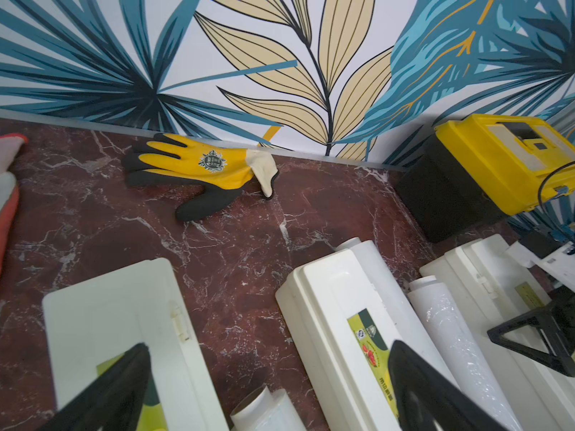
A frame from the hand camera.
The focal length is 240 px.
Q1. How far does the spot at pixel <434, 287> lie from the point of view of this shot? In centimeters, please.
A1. Somewhere near 37.8 cm.

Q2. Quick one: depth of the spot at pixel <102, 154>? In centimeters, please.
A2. That's 32.8 cm.

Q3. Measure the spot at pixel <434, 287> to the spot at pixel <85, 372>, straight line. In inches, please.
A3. Straight line: 16.5 in.

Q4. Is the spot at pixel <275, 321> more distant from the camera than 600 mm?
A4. nope

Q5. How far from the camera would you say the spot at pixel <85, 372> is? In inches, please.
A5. Its depth is about 5.8 in.

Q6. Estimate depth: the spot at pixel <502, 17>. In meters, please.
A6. Somewhere near 0.412 m.

